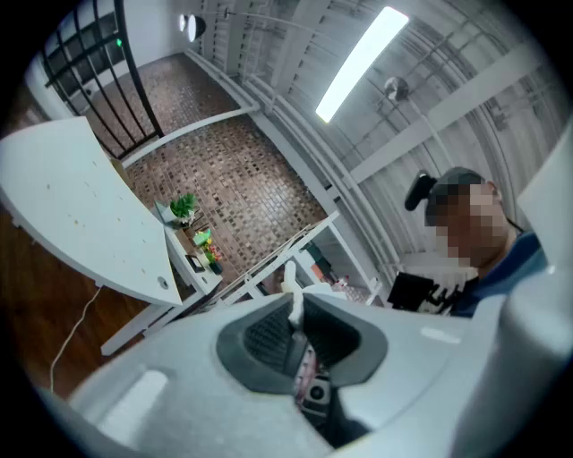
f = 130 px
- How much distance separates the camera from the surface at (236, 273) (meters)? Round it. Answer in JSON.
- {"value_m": 1.3}
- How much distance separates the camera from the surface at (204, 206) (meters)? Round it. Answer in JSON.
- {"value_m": 1.4}
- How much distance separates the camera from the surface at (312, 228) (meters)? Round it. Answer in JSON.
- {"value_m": 1.5}
